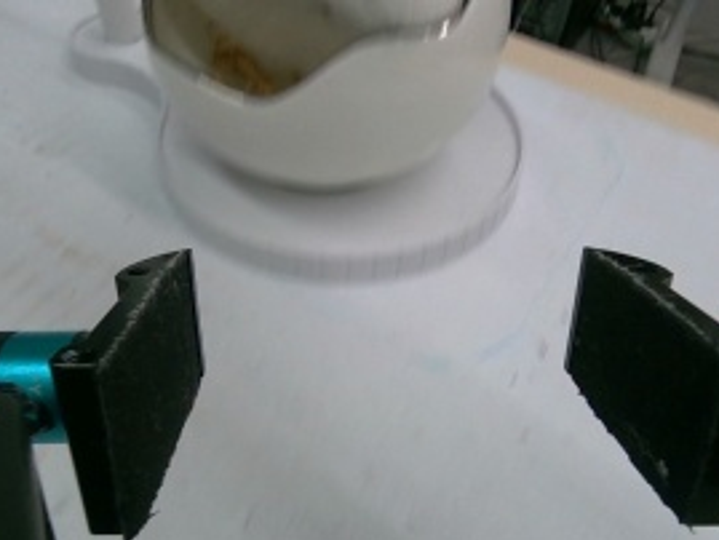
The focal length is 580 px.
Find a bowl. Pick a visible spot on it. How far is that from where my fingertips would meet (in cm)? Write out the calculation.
Where the fingertips would meet: pixel (384, 354), depth ≈ 11.2 cm
Bowl: pixel (324, 100), depth ≈ 18.0 cm
Ahead = object depth - fingertip depth = 18.0 - 11.2 = 6.8 cm
Right of the fingertips ≈ -1.3 cm
Down from the fingertips ≈ -7.5 cm
Total distance = sqrt(ahead^2 + right^2 + down^2) = sqrt(6.8^2 + (-1.3)^2 + (-7.5)^2) = 10.2 cm
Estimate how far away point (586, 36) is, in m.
1.65
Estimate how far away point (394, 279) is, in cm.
22.9
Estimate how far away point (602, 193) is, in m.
0.27
